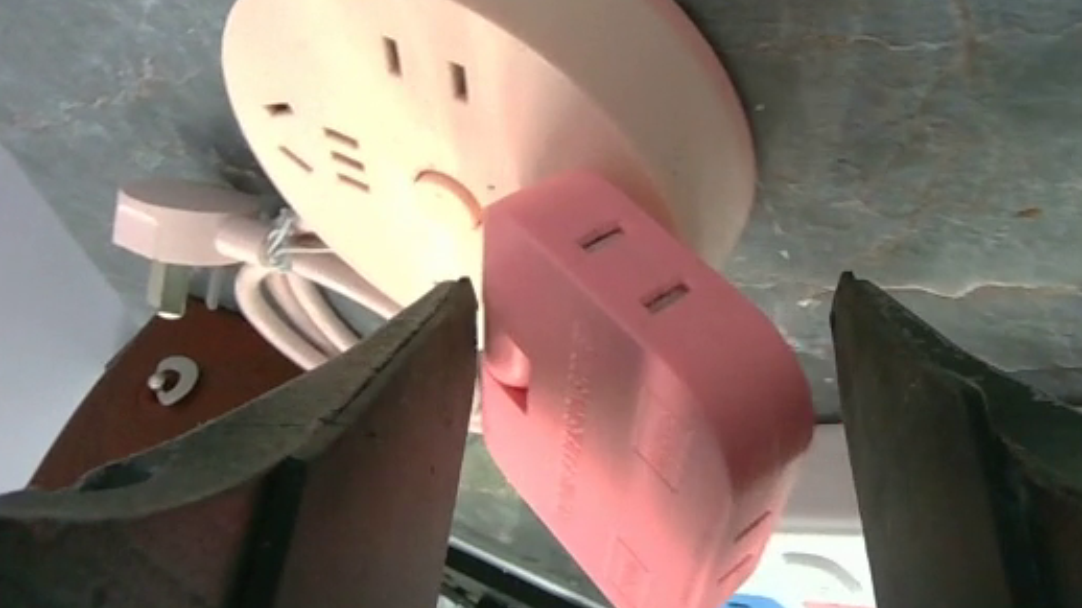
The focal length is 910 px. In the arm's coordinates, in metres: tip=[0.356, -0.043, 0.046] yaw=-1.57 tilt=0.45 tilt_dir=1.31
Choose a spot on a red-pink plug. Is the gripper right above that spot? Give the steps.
Red-pink plug: at (644, 385)
Going straight down, the gripper lands at: (656, 301)
Offset right in the image ≈ 0.011 m
Offset up in the image ≈ 0.019 m (as if seen from straight overhead; perspective puts the point's pixel below the landing spot)
Image right, in the arm's axes = (cos(yaw), sin(yaw)) = (cos(-1.57), sin(-1.57)) = (0.001, -1.000)
Image up, in the arm's axes = (-sin(yaw), cos(yaw)) = (1.000, 0.001)
Move = offset right × image right + offset up × image up = 0.011 × (0.001, -1.000) + 0.019 × (1.000, 0.001) = (0.019, -0.011) m
New position = tip + move = (0.356, -0.043) + (0.019, -0.011) = (0.375, -0.054) m
Length of the move = √(0.019² + (-0.011)²) = 0.022 m
Lined up (within 0.02 m)? 0.022 ≥ 0.02, so no
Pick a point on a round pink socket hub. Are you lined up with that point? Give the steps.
Round pink socket hub: at (466, 59)
Going straight down, the gripper lands at: (656, 301)
Offset right in the image ≈ -0.033 m
Offset up in the image ≈ 0.035 m
Image right, in the arm's axes = (cos(yaw), sin(yaw)) = (cos(-1.57), sin(-1.57)) = (0.001, -1.000)
Image up, in the arm's axes = (-sin(yaw), cos(yaw)) = (1.000, 0.001)
Move = offset right × image right + offset up × image up = -0.033 × (0.001, -1.000) + 0.035 × (1.000, 0.001) = (0.035, 0.033) m
New position = tip + move = (0.356, -0.043) + (0.035, 0.033) = (0.391, -0.010) m
Length of the move = √(0.035² + 0.033²) = 0.048 m
Lined up (within 0.02 m)? 0.048 ≥ 0.02, so no
